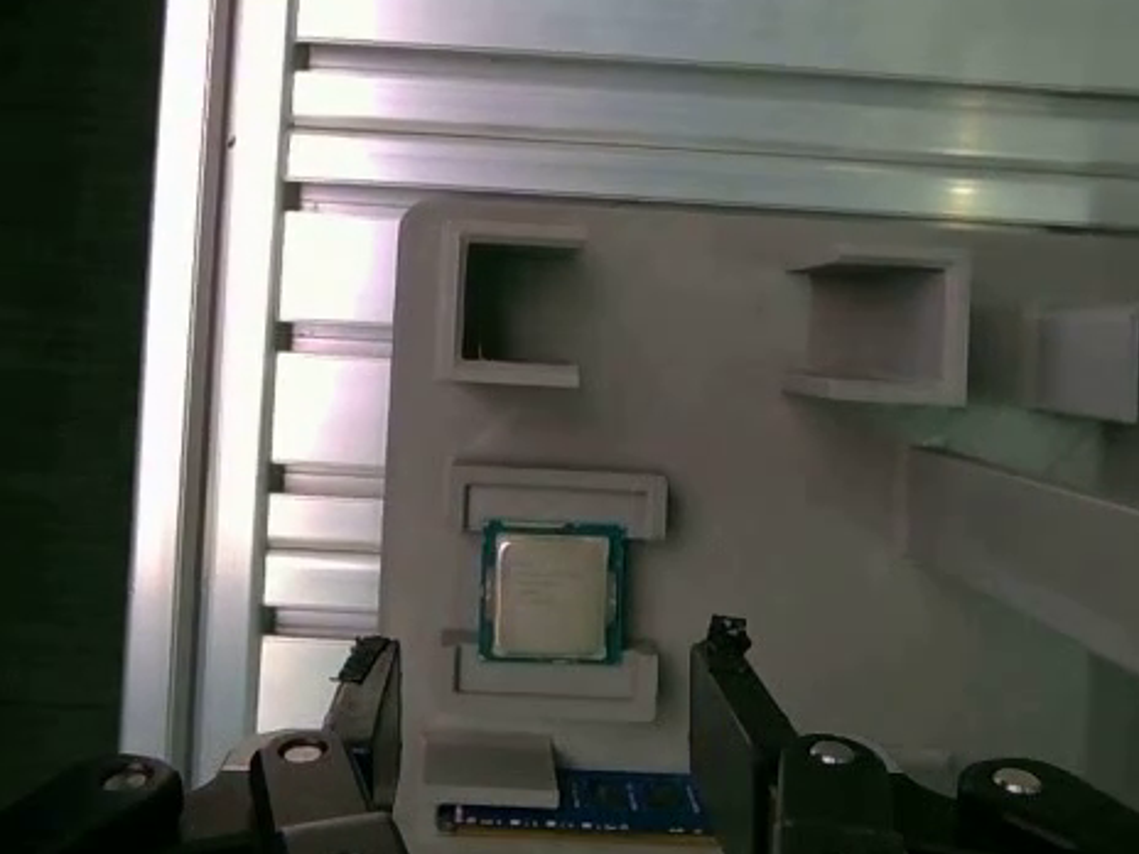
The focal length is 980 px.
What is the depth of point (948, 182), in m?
0.279
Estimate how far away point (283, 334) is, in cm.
27.9
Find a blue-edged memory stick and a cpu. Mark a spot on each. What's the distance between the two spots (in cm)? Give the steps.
Blue-edged memory stick: pixel (578, 820), depth ≈ 24.4 cm
Cpu: pixel (553, 590), depth ≈ 25.4 cm
Offset in the image plane ≈ 5.6 cm
Depth offset = 25.4 - 24.4 = 1.0 cm
Straight-line distance = √(offset in the image plane² + depth offset²) = √(5.6² + 1.0²) = 5.7 cm
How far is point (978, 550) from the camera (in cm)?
23.1
